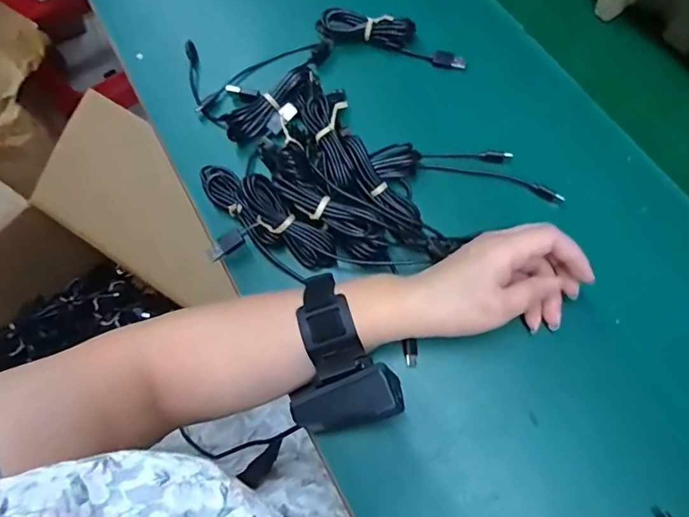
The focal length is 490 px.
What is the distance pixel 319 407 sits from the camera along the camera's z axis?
326mm

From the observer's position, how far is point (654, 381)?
0.342 meters

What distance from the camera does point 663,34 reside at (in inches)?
16.79

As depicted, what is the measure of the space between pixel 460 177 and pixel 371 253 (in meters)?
0.107

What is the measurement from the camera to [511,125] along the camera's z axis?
41.6cm

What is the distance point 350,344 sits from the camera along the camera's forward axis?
1.071 ft

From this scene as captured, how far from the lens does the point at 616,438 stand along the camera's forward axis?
0.329 metres

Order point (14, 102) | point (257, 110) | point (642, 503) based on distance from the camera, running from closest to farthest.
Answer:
point (642, 503) → point (257, 110) → point (14, 102)

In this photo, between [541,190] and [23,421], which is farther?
[541,190]

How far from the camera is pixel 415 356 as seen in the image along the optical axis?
1.194 feet

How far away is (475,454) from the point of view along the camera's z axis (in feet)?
1.113

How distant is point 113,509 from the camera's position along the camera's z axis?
22.3cm

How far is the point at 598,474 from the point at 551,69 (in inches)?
12.66

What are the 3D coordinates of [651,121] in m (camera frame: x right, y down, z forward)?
(0.303, -0.135, 0.457)

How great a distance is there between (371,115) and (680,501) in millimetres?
381

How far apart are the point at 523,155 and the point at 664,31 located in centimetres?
18.7

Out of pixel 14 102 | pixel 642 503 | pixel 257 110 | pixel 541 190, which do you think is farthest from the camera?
pixel 14 102

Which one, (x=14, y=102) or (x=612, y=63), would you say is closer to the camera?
(x=612, y=63)

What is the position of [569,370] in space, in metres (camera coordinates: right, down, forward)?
(0.163, 0.080, 0.348)

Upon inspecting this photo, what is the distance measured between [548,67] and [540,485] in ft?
1.096

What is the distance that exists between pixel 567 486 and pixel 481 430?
6.4cm

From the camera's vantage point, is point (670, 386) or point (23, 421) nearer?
point (23, 421)

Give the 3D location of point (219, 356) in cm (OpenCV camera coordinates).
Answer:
(-8.1, 6.4, 33.3)
